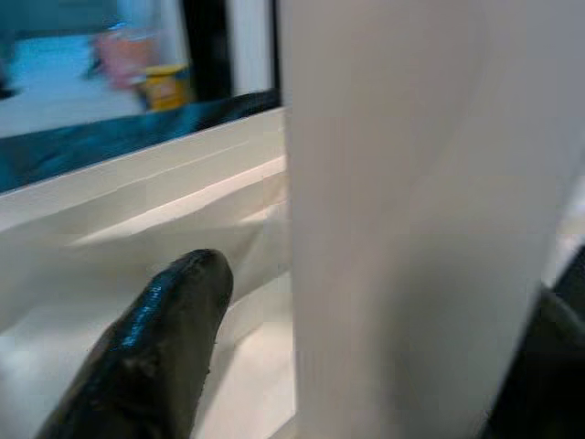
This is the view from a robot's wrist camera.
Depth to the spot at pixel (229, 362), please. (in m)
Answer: Around 0.214m.
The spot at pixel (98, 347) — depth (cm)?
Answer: It's about 6.2cm away.
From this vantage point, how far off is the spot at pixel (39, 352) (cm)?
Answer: 21.1cm, roughly.
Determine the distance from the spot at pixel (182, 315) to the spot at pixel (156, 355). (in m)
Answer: 0.009m or so.
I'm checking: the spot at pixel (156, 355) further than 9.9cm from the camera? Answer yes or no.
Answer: no
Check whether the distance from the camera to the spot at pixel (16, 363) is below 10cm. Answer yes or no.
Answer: no
